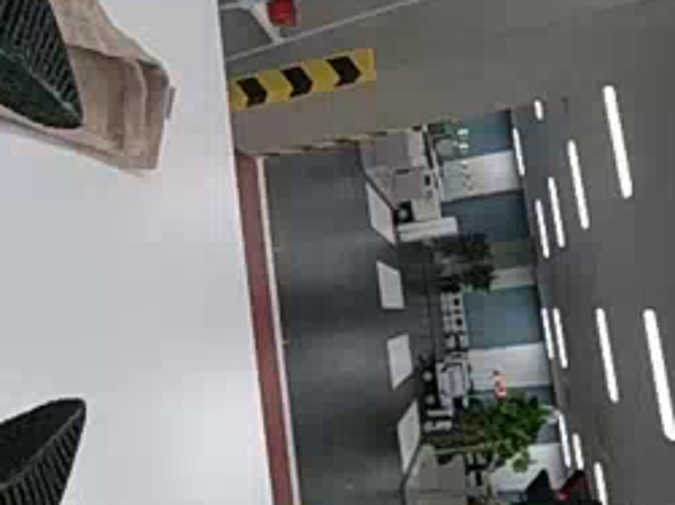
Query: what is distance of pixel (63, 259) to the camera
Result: In camera coordinates, pixel (63, 259) has a depth of 35.4 cm.
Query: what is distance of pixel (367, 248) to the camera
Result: In camera coordinates, pixel (367, 248) has a depth of 637.4 cm.
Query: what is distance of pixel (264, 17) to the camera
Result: In camera coordinates, pixel (264, 17) has a depth of 204.1 cm.
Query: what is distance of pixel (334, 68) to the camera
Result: In camera coordinates, pixel (334, 68) has a depth of 224.1 cm.
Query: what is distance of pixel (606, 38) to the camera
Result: In camera coordinates, pixel (606, 38) has a depth of 224.0 cm.
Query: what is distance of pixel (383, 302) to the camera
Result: In camera coordinates, pixel (383, 302) has a depth of 691.9 cm.
